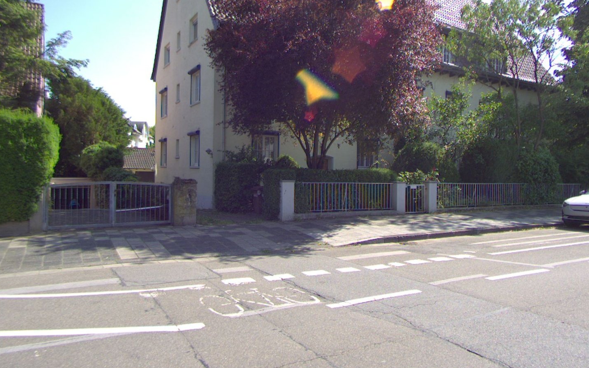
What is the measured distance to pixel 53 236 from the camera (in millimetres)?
7860

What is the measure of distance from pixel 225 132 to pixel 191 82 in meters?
4.08

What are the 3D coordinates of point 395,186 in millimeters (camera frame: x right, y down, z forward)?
(3480, 87, 14396)

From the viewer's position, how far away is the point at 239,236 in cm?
889

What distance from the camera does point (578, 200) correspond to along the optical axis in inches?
513

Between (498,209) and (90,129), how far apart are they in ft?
81.8

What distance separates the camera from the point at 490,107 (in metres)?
19.6

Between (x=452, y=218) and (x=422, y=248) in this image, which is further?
(x=452, y=218)

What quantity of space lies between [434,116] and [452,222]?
13.7 m

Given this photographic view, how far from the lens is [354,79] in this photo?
431 inches

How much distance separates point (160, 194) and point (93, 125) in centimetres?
1927

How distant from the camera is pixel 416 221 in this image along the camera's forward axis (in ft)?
38.6

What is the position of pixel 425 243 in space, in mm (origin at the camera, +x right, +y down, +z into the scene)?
(2746, 1189, 8782)

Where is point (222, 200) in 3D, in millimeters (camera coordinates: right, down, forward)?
(-2769, 620, 15331)

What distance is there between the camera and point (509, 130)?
734 inches

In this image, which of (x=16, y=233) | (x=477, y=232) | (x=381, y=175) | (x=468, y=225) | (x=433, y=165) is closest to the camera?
(x=16, y=233)

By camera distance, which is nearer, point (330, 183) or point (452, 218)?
point (452, 218)

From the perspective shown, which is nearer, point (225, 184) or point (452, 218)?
point (452, 218)

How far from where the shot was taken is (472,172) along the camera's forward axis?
1817cm

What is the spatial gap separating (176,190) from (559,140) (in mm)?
23407

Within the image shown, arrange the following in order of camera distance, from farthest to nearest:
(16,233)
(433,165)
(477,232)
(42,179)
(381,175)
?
1. (433,165)
2. (381,175)
3. (477,232)
4. (42,179)
5. (16,233)

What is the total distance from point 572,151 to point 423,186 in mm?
10592

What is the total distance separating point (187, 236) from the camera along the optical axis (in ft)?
28.0
